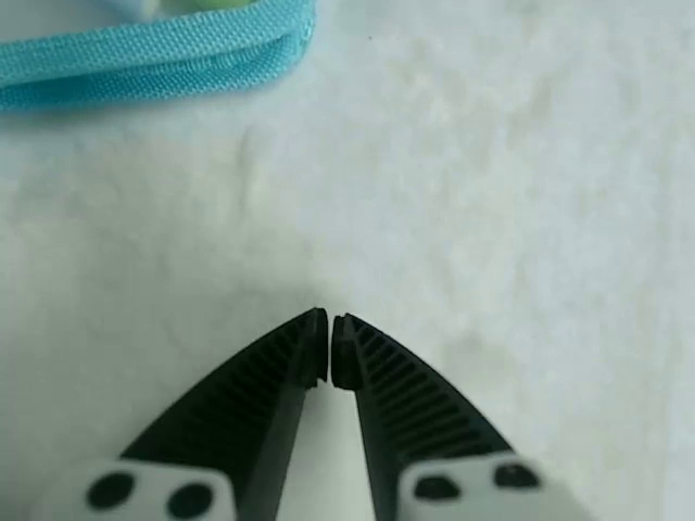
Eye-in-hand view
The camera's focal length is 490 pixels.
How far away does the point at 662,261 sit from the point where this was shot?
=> Somewhere near 0.154 m.
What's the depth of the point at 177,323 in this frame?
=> Roughly 0.148 m.
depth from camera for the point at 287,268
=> About 0.149 m from the camera.
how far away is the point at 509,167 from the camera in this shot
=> About 0.155 m from the camera.
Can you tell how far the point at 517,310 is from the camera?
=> Somewhere near 0.150 m.
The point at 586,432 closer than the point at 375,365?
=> No
